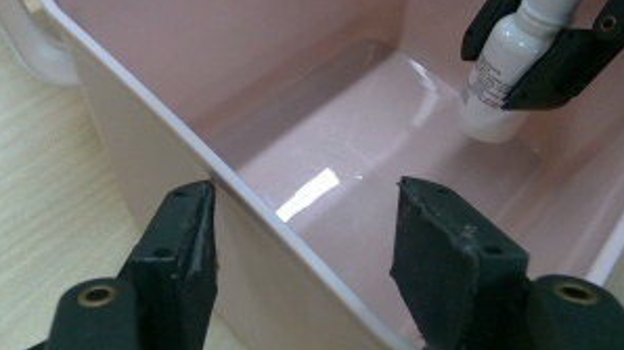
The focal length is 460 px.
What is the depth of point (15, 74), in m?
0.270
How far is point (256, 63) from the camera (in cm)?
23.8
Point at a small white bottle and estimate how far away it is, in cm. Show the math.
Position in the image: (524, 32)
Endpoints: (498, 25), (547, 49)
Size in pixels = √((547 − 498)² + (49 − 25)²) = 55 px
Physical size ≈ 2.1 cm
Distance from the camera = focal length × physical size / size in pixels = 460 × 2.1 / 55 = 17.6 cm
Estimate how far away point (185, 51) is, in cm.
19.3
